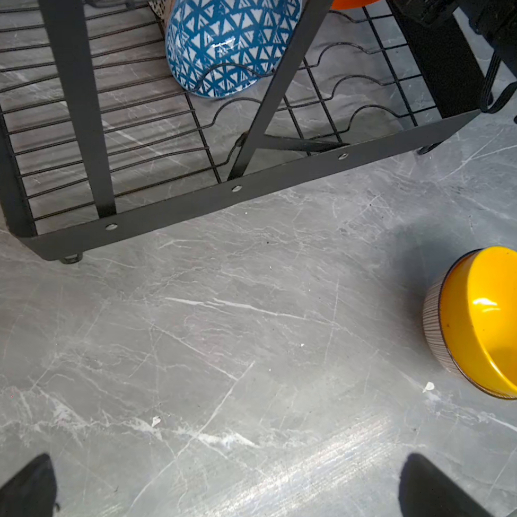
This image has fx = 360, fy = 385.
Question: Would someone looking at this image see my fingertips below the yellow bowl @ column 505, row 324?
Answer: Yes

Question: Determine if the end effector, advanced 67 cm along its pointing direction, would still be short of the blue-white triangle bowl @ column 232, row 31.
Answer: No

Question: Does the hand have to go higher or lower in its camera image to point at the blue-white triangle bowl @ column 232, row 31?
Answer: Up

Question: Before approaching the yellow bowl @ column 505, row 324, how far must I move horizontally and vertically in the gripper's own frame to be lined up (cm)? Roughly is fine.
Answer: Right 24 cm, down 9 cm

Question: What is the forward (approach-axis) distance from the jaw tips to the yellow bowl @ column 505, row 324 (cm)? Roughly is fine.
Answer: 20 cm

